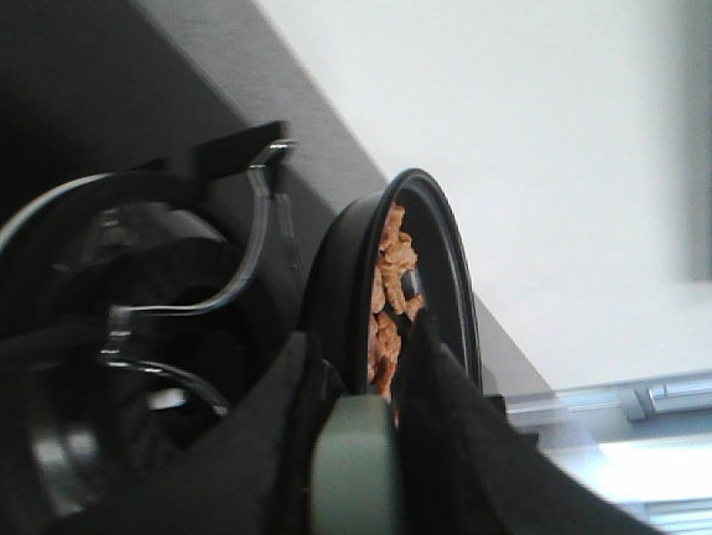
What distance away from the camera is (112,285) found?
0.221 meters

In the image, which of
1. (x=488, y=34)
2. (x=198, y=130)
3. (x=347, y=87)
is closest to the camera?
(x=198, y=130)

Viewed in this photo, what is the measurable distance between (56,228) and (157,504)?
18.2cm

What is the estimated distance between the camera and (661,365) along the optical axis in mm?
1014

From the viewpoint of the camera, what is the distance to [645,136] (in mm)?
522

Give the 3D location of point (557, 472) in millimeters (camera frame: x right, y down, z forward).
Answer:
(25, 25, 75)

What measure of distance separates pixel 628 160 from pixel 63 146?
1.578 feet

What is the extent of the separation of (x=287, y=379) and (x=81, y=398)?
13.1 cm

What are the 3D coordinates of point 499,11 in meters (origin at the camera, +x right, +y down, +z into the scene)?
(0.099, -0.175, 0.410)

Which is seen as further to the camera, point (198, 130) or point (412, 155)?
point (412, 155)

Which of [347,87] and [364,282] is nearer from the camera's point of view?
[364,282]

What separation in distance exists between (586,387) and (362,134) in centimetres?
78.2

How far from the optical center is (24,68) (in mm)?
237

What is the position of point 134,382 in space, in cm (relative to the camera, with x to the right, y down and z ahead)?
(-7.3, 3.8, 20.6)

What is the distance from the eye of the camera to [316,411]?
10.2 cm

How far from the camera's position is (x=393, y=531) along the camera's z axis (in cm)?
8.7

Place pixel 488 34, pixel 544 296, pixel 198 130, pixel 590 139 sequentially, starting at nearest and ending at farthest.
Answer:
pixel 198 130 → pixel 488 34 → pixel 590 139 → pixel 544 296

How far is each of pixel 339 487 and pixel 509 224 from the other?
1.953 ft

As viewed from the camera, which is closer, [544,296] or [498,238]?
[498,238]

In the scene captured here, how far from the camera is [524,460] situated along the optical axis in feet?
0.254

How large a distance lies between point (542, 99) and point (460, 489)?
18.14 inches

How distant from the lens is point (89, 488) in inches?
8.23

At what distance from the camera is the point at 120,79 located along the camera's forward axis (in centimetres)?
28.5
